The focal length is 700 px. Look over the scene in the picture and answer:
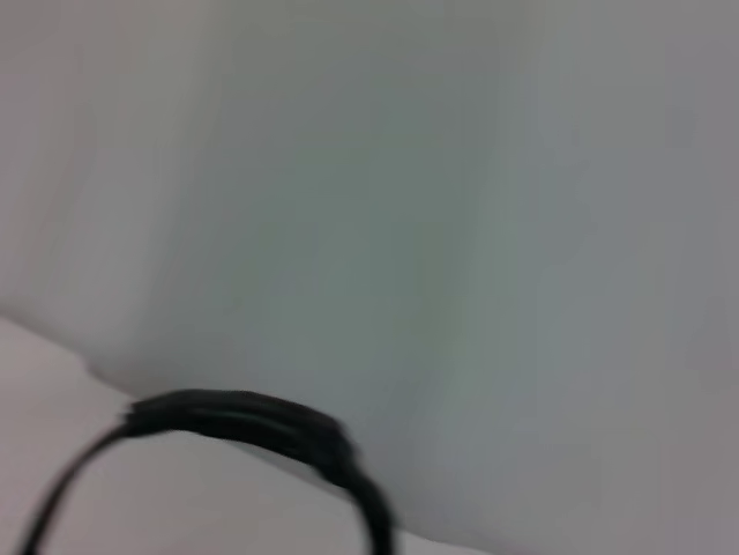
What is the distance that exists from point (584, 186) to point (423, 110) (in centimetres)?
12.5

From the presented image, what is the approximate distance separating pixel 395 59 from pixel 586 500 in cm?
32.0

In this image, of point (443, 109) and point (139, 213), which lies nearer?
point (443, 109)

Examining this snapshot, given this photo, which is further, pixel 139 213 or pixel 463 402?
pixel 139 213

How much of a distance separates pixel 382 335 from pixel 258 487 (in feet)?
0.442

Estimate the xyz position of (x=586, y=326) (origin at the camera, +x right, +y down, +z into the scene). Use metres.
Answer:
(0.130, 0.029, 0.436)

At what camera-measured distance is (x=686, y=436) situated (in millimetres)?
411

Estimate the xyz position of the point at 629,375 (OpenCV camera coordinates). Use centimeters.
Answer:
(15.2, 5.8, 42.4)

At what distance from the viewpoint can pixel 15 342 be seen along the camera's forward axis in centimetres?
63.9

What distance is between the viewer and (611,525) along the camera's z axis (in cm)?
44.2

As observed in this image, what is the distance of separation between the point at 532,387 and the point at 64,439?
32.0 centimetres

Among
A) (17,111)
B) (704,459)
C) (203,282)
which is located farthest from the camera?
(17,111)

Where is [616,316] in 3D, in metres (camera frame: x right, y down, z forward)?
(0.144, 0.022, 0.425)

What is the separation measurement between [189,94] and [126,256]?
154mm

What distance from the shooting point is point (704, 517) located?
0.413 meters

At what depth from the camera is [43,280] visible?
675 mm

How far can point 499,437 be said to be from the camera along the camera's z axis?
0.470m

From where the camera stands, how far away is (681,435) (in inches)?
16.24

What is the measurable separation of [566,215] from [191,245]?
12.32 inches

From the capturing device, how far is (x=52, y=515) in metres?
0.397

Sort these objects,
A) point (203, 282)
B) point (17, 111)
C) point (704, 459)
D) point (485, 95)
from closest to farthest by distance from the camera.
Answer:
point (704, 459)
point (485, 95)
point (203, 282)
point (17, 111)

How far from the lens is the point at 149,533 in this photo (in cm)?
40.0

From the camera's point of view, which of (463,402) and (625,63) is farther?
(463,402)
